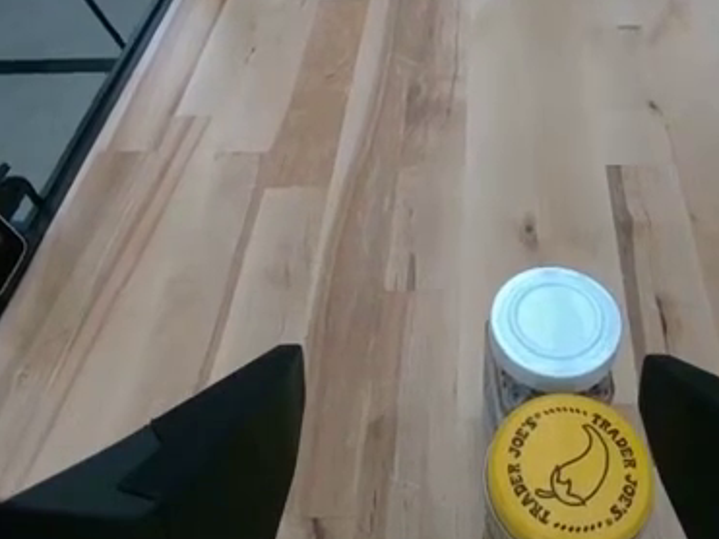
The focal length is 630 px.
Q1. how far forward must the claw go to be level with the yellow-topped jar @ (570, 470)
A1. About 5.4 cm.

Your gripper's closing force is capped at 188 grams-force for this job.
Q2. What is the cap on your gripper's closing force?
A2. 188 grams-force

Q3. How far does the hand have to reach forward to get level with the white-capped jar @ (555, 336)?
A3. About 9.4 cm.

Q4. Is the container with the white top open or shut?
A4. It is shut, with its lid on.

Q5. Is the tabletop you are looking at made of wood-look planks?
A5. Yes, it is.

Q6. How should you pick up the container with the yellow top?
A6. Grip it gently but firmly around its sides and keep it level as you lift.

